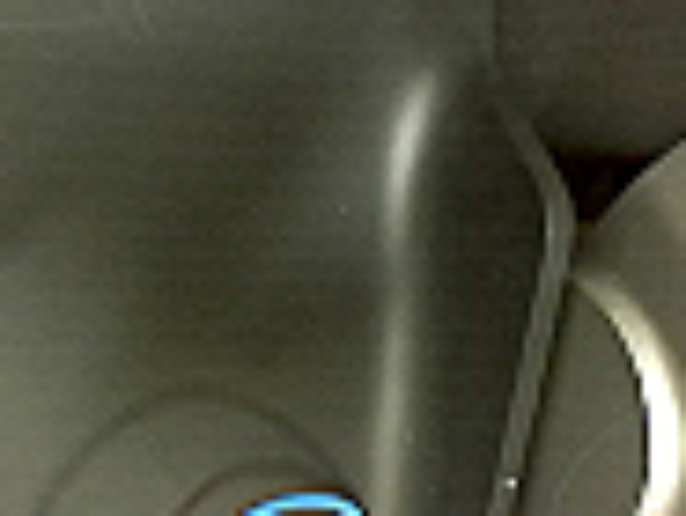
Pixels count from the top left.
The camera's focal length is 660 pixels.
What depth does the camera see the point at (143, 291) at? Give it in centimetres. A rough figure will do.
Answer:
19
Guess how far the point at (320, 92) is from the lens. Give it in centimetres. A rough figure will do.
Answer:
20
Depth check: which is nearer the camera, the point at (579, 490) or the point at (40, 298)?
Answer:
point at (40, 298)
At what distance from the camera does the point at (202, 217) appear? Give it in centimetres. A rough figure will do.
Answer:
19
